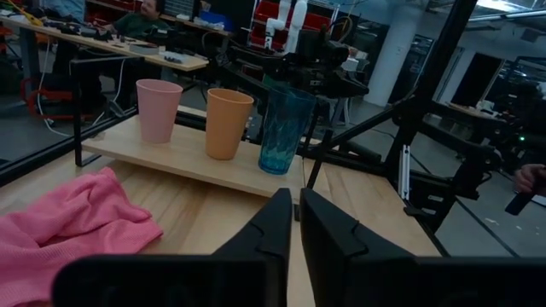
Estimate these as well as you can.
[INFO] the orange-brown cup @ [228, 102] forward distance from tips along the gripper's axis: 0.381 m
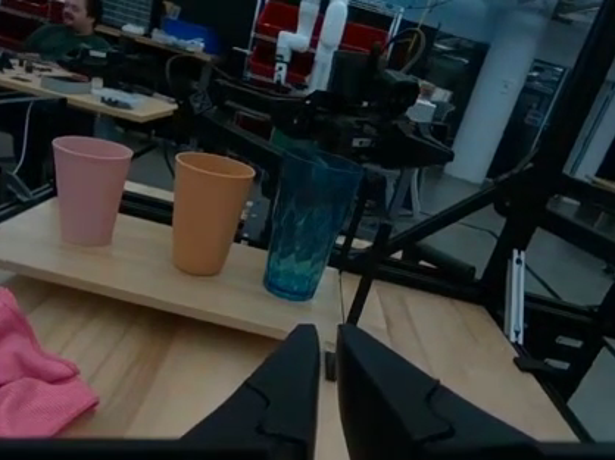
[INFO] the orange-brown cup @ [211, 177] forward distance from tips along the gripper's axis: 0.378 m
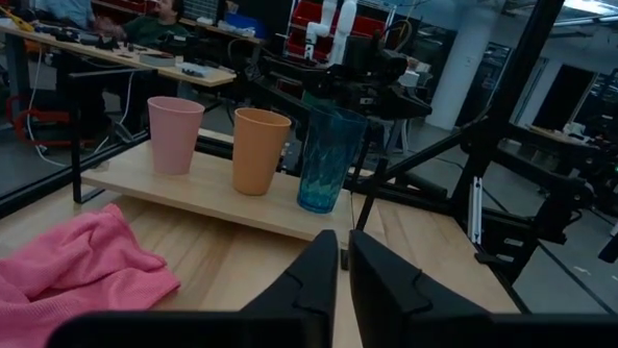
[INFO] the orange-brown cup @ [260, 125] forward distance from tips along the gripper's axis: 0.381 m
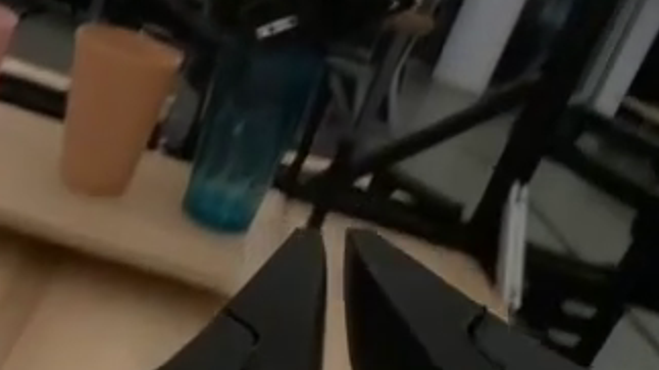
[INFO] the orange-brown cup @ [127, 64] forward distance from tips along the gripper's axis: 0.393 m
